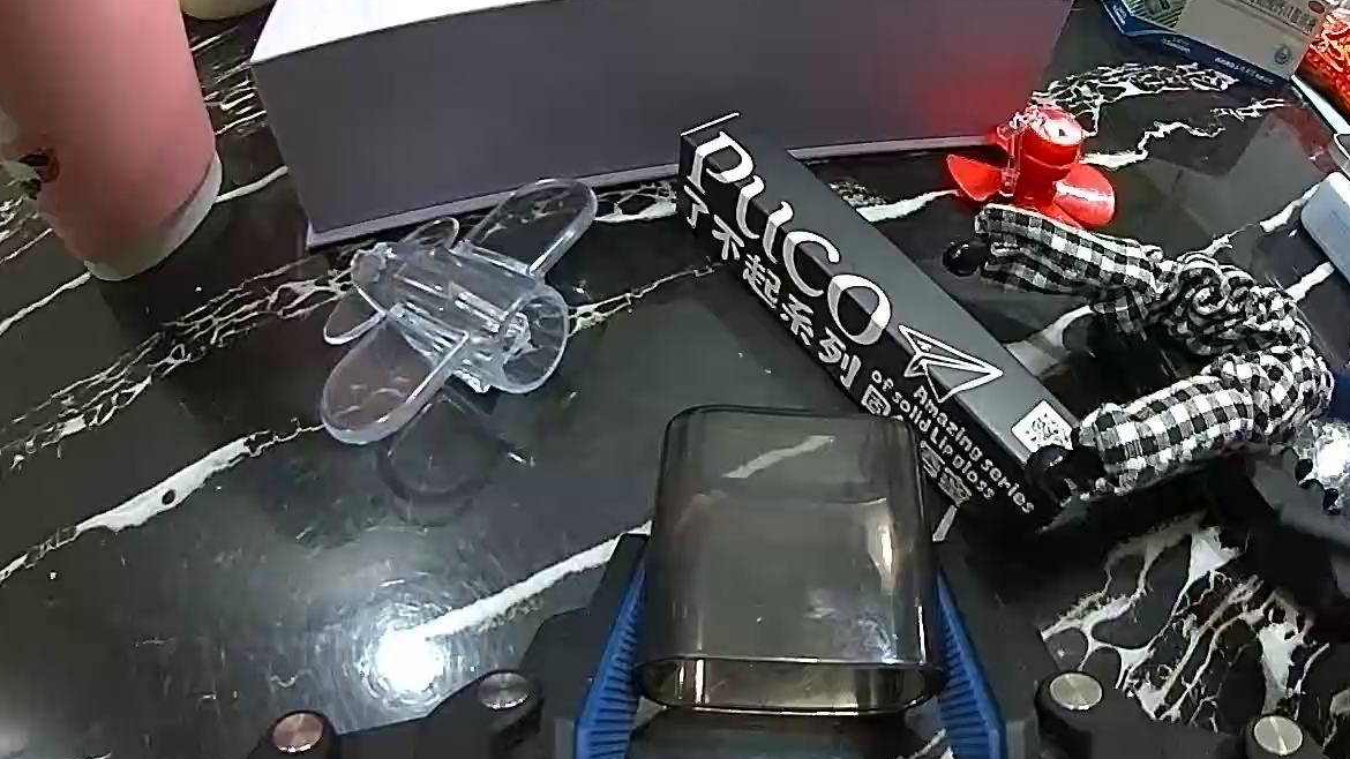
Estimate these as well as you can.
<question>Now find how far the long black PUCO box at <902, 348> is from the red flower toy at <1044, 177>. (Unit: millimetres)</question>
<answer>91 mm</answer>
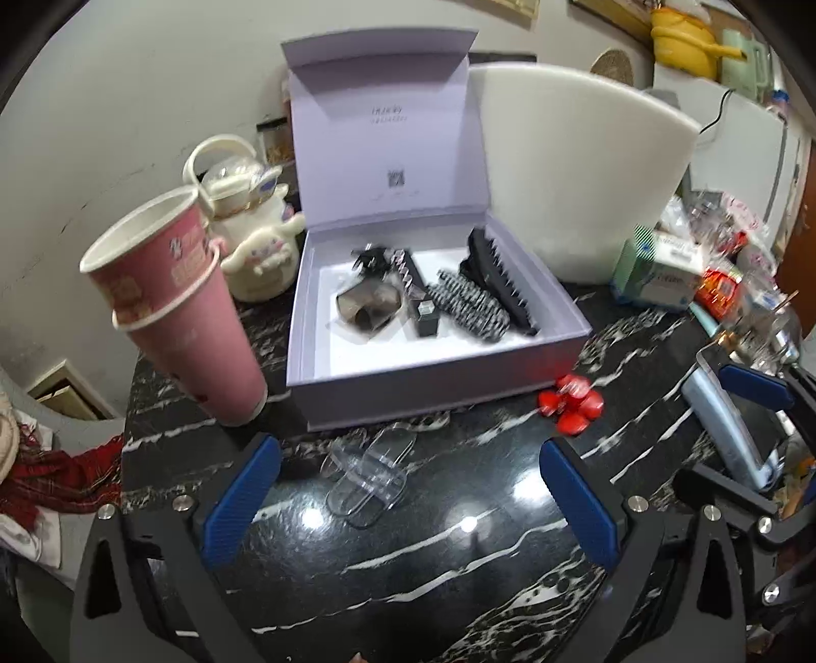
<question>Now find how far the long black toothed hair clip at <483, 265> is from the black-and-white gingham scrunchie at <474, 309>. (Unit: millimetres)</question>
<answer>47 mm</answer>
